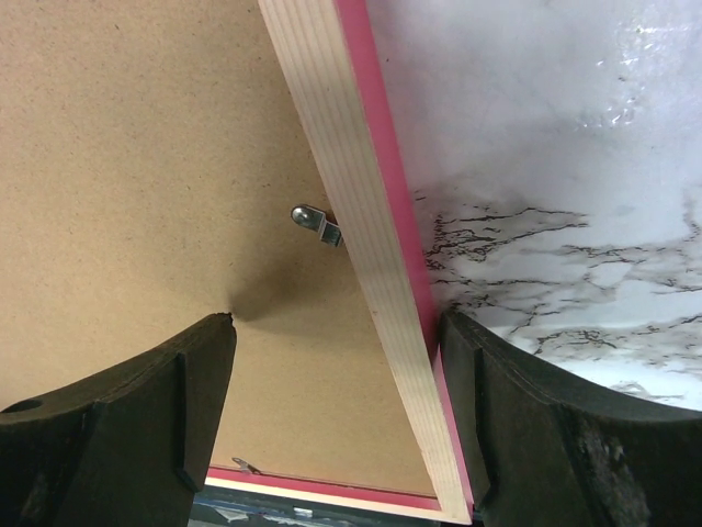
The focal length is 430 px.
**Question:** Report the depth value at point x=36, y=493. (Unit: inches) A rough figure will do. Leave out the unit.
**Answer:** 2

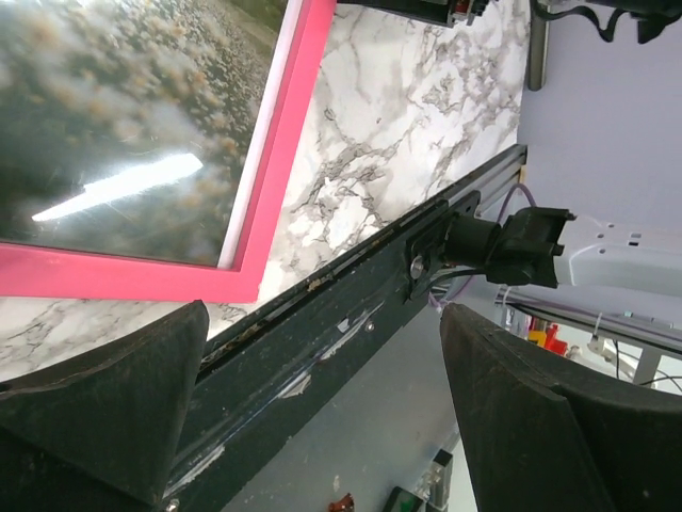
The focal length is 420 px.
**Question:** Report the depth value at point x=646, y=179. (Unit: inches) A rough figure will do. Leave out the unit.
**Answer:** 26

